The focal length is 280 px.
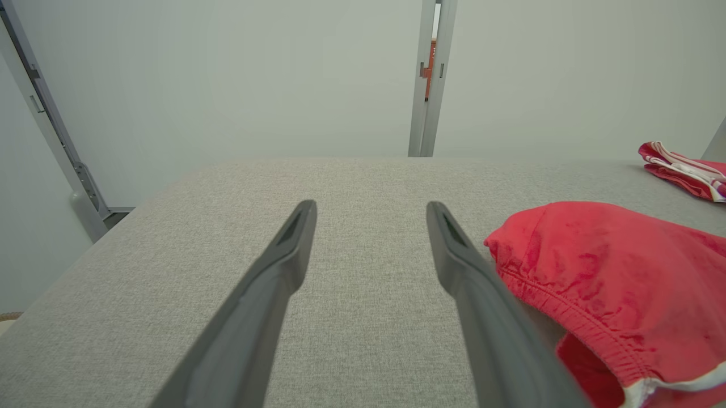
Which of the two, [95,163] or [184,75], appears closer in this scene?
[184,75]

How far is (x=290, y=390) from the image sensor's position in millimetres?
177

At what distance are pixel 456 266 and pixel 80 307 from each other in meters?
0.317

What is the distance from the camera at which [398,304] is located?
0.228m

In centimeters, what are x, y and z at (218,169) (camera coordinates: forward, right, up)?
(46.2, -24.3, 4.4)

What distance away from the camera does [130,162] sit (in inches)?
30.97

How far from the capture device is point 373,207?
1.117 ft

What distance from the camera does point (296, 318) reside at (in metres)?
0.216

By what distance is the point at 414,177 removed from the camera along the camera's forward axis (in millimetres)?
415

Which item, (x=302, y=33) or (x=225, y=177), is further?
(x=302, y=33)

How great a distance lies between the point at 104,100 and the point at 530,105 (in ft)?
3.775

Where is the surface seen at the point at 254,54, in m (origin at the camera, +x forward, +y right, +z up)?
(0.664, -0.263, 0.345)

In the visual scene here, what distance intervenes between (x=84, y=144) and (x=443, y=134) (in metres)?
1.031

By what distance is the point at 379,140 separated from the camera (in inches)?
31.17

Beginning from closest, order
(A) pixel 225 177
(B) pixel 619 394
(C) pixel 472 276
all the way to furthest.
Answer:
(C) pixel 472 276, (B) pixel 619 394, (A) pixel 225 177

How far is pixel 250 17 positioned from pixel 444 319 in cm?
73.0

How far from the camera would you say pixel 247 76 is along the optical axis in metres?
0.689

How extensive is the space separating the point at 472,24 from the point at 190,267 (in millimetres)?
758

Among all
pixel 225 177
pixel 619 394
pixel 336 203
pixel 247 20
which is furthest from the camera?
pixel 247 20

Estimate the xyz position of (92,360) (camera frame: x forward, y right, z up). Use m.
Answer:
(0.185, -0.194, -0.120)

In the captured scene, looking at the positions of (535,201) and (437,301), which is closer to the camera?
(437,301)

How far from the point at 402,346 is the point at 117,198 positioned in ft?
3.391

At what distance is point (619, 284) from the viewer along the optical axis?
0.557 ft
